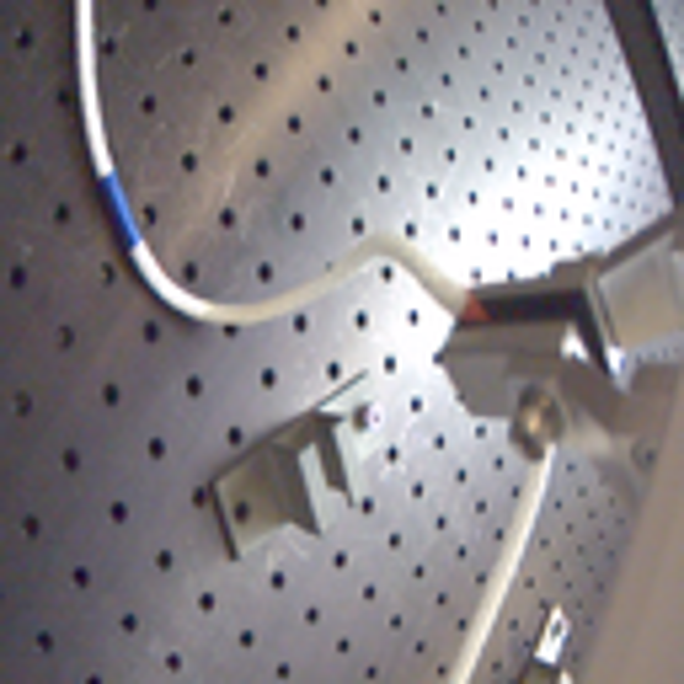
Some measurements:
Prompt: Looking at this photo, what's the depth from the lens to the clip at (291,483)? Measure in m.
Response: 0.234 m

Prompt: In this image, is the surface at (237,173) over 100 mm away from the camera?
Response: yes

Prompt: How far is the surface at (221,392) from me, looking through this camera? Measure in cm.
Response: 23.1 cm

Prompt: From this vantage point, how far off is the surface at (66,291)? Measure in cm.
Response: 19.2 cm

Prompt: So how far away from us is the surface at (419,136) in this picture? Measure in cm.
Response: 29.9 cm

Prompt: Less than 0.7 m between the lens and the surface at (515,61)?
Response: yes

